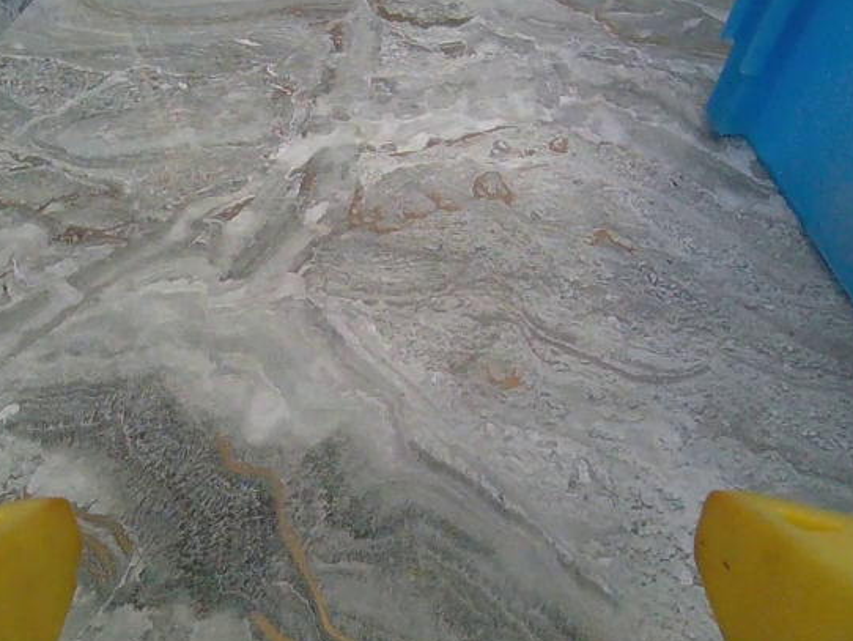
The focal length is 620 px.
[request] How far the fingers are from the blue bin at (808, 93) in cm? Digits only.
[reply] 18.8
